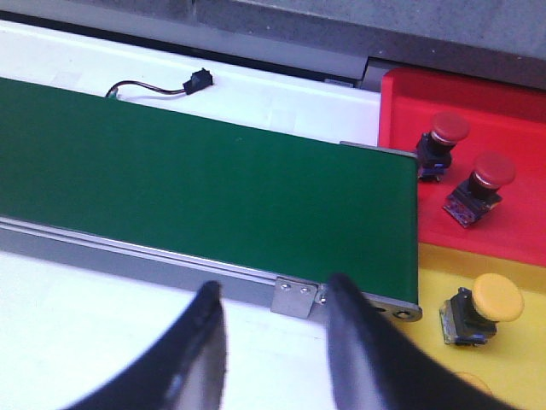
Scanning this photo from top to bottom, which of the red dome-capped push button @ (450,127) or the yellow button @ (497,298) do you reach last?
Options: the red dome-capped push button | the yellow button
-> the yellow button
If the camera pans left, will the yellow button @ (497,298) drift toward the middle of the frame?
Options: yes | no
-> no
